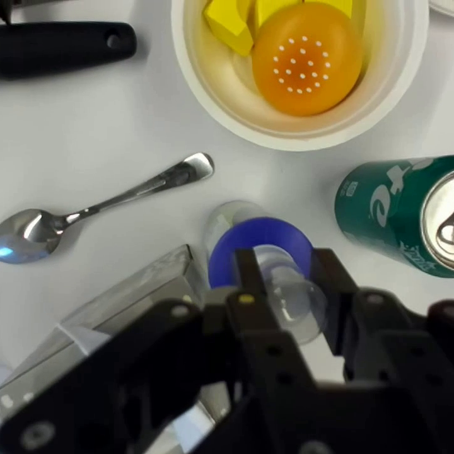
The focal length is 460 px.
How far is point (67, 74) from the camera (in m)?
0.34
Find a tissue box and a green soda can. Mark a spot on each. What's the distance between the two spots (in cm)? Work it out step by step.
Tissue box: at (168, 279), depth ≈ 22.8 cm
Green soda can: at (431, 210), depth ≈ 23.2 cm
Offset across the image ≈ 13.6 cm
Depth offset = 23.2 - 22.8 = 0.4 cm
Straight-line distance = √(offset across the image² + depth offset²) = √(13.6² + 0.4²) = 13.6 cm
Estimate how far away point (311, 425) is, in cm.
7.4
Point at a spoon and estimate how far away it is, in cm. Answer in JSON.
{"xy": [25, 238], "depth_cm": 34.0}
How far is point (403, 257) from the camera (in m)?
0.25
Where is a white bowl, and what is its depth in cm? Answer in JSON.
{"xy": [215, 68], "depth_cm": 31.9}
